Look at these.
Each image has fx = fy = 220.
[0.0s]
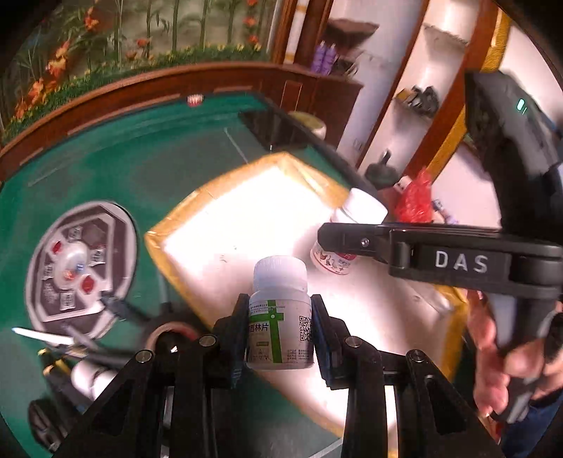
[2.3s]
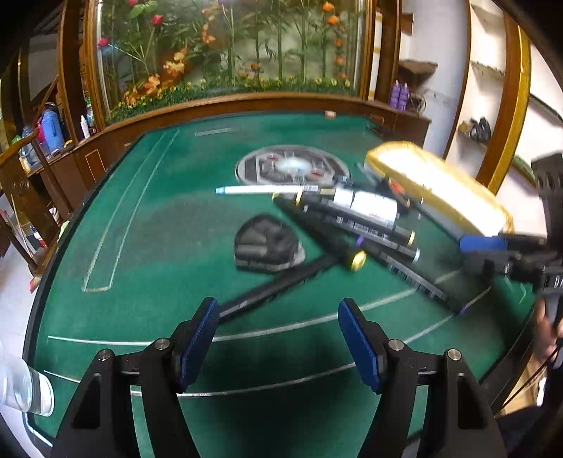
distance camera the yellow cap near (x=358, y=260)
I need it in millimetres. 178 millimeters
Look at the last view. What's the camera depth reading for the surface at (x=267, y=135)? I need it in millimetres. 469 millimeters
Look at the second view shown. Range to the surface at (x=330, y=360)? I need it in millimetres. 147 millimeters
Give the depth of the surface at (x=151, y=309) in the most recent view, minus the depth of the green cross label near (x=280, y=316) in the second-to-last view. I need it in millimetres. 76 millimeters
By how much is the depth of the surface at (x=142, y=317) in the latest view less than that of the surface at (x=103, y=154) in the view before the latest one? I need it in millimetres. 107 millimeters
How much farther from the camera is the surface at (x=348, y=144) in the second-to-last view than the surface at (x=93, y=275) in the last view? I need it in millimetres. 1287 millimeters
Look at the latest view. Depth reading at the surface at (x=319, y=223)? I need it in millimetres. 226 millimeters
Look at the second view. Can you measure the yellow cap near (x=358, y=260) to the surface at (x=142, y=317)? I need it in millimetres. 203 millimeters
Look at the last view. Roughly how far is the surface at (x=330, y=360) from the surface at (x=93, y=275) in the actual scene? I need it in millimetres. 274 millimeters
